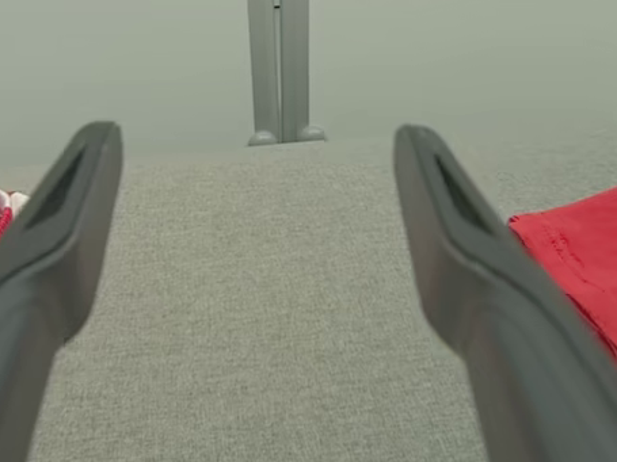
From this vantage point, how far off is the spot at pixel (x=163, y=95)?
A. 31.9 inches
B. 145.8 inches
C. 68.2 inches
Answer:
A. 31.9 inches
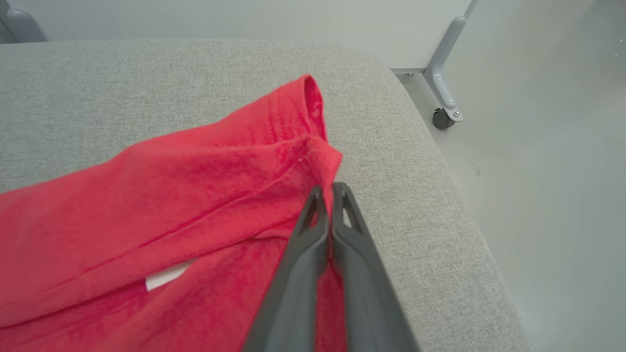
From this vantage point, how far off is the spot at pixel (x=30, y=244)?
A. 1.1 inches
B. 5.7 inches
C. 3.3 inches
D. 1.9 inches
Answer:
B. 5.7 inches
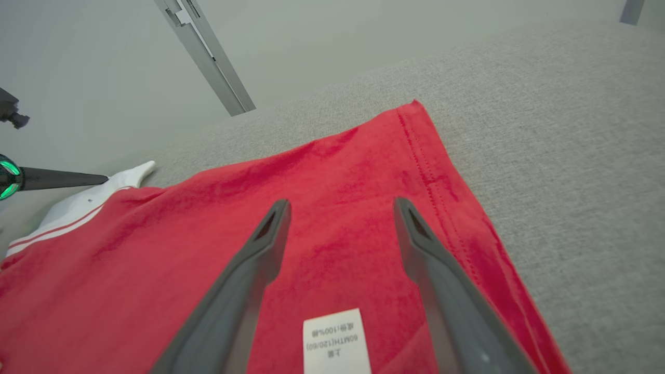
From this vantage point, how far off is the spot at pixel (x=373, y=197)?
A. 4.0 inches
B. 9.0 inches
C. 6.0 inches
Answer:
C. 6.0 inches
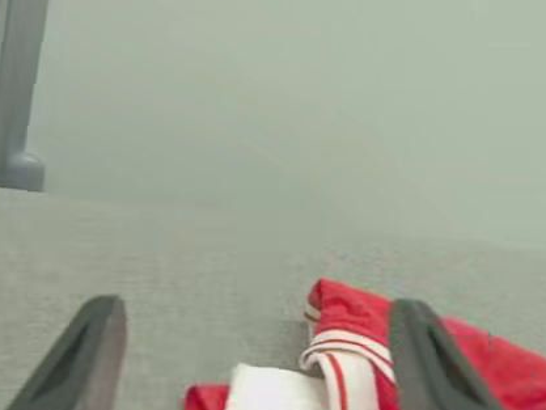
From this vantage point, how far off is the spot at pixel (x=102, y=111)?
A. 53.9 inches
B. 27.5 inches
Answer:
B. 27.5 inches
